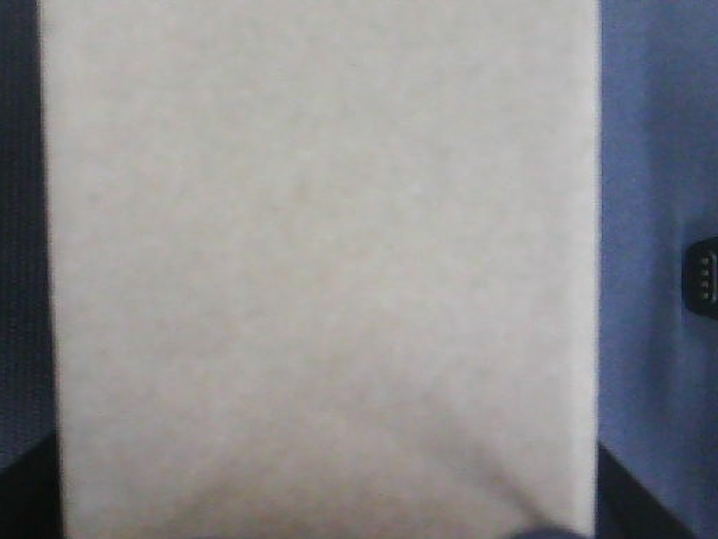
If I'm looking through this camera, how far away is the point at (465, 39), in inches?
Approximately 2.8 in.

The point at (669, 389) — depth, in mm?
Approximately 342 mm.

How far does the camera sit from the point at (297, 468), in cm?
7.0 cm.

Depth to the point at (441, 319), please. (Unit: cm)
Around 7.2 cm.

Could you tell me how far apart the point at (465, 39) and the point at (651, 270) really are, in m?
Around 0.305 m, point to point.

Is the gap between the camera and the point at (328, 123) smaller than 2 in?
no

